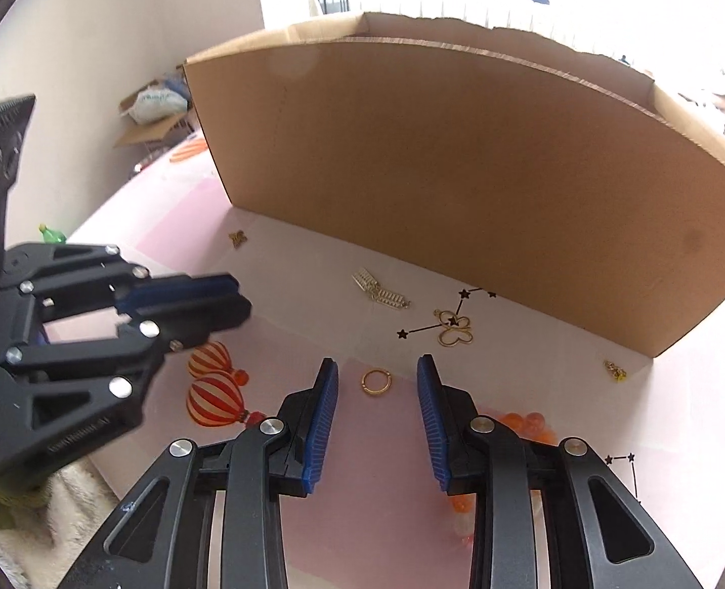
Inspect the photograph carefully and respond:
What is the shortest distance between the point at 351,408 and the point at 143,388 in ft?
0.27

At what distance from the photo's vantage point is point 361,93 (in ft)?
0.31

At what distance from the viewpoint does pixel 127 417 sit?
7.6cm

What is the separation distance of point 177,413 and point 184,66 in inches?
7.25

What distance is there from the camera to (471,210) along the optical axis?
0.380 ft

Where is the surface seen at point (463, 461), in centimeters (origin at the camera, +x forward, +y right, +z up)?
(6.8, 2.5, -4.3)

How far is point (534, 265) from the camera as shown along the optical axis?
4.75 inches

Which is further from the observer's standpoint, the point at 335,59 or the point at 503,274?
the point at 503,274

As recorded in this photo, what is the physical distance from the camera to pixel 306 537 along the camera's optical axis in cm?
9.3

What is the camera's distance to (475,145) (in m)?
0.09

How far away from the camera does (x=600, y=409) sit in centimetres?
10.8

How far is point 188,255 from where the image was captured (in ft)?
0.62

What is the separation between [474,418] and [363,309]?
84 millimetres

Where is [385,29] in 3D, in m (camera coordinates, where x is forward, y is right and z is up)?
(0.224, 0.018, 0.262)

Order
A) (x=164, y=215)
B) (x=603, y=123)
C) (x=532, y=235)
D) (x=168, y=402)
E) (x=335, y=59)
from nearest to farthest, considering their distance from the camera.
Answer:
1. (x=603, y=123)
2. (x=335, y=59)
3. (x=532, y=235)
4. (x=168, y=402)
5. (x=164, y=215)

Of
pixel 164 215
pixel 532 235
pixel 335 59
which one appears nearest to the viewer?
pixel 335 59

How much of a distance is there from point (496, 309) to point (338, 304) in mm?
79

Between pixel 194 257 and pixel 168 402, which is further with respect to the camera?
pixel 194 257

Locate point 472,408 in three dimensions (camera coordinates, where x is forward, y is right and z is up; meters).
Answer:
(0.088, 0.034, -0.035)

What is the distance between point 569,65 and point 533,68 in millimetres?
217

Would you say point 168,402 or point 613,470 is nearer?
point 613,470

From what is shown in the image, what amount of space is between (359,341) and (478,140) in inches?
3.88

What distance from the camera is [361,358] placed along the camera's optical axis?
13.8 centimetres
